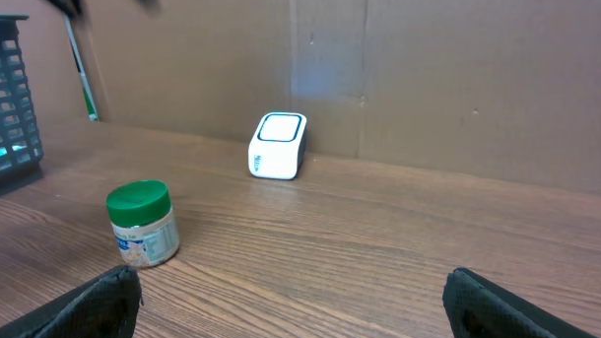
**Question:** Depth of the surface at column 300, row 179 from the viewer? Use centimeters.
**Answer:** Around 58 cm.

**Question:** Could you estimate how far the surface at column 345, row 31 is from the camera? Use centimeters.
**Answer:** 57 cm, roughly.

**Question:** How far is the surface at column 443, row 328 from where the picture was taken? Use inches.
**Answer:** Around 12 in.

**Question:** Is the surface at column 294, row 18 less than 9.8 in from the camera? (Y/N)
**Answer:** N

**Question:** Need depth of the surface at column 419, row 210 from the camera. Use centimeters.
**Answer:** The surface at column 419, row 210 sits about 48 cm away.

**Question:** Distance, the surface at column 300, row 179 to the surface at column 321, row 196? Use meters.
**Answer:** It's about 0.07 m.

